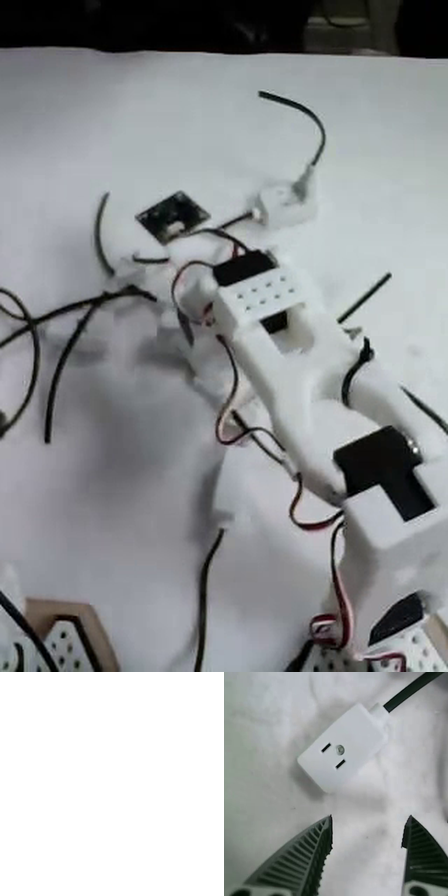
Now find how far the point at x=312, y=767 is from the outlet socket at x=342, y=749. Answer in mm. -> Approx. 17mm.
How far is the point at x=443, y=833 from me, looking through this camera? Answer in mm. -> Approx. 125mm.
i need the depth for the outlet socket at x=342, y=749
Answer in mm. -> Approx. 103mm.
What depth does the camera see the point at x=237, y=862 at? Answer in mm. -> Approx. 143mm.
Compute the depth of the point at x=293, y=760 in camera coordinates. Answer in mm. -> Approx. 124mm.
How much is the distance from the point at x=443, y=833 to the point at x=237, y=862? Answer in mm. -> Approx. 132mm.
